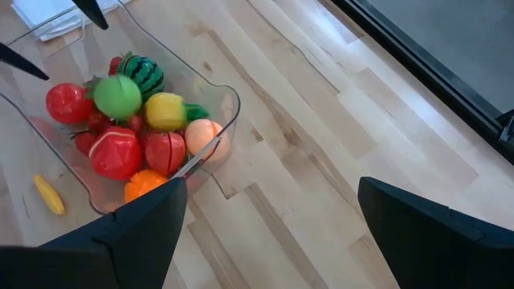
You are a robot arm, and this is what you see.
Query: Is the lime-green fruit at [116, 95] beyond where the jaws end up after a 400 mm advance along their pointing direction? Return a boolean.
Result: false
Query: In the camera on the hand, the striped melon is how much up or down from the gripper center line? Tell me briefly.
Result: Looks like 30 mm up.
Query: Quick one: is the lime-green fruit at [116, 95] leftward of the tool tip? Return a boolean.
Result: true
